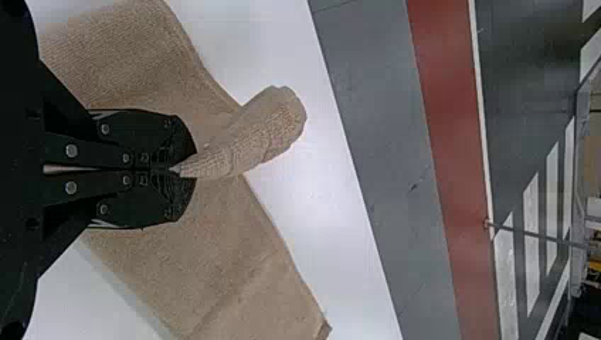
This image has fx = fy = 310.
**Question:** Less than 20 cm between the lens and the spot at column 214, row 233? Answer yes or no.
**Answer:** no

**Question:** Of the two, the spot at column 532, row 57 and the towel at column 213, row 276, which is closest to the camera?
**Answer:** Closer: the towel at column 213, row 276

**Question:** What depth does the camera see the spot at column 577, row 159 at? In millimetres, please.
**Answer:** Its depth is about 5317 mm.

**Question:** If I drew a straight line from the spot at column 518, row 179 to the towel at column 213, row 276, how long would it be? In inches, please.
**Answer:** About 160.5 in apart.

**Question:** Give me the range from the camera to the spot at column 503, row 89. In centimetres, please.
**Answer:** Estimated at 297.1 cm.

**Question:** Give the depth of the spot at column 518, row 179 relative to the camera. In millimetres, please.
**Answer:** Estimated at 3495 mm.

